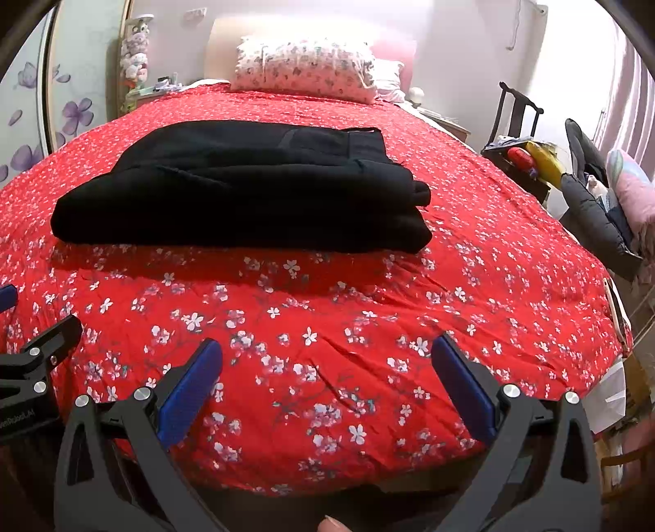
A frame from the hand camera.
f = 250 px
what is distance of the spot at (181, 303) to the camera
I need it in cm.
12.4 centimeters.

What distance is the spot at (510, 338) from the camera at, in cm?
14.2 centimeters.

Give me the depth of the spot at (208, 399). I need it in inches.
3.7 inches.

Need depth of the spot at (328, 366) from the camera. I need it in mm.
117 millimeters.

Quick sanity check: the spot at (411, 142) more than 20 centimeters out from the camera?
Yep.

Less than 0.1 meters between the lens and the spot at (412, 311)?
Nope.

